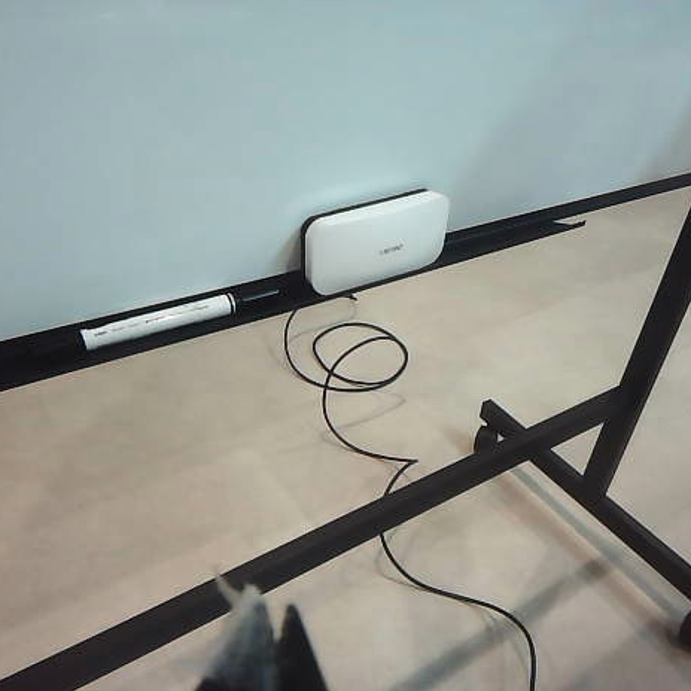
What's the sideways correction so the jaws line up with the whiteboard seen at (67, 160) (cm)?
left: 15.1 centimeters
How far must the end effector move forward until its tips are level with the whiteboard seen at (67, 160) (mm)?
approx. 336 millimeters
